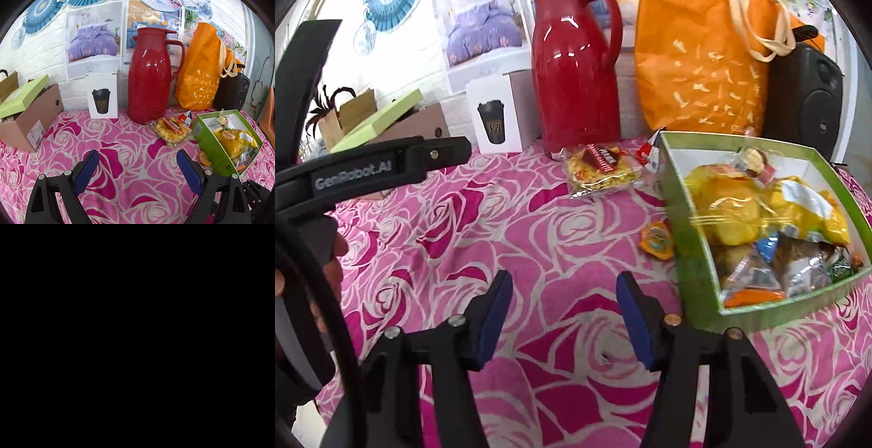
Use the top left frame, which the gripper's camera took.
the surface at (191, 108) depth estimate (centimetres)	35.4
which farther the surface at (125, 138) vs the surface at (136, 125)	surface at (136, 125)
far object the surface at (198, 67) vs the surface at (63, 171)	surface at (198, 67)
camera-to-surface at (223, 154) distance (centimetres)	17.4
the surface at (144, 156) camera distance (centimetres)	23.5
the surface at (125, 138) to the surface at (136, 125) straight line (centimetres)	6.5
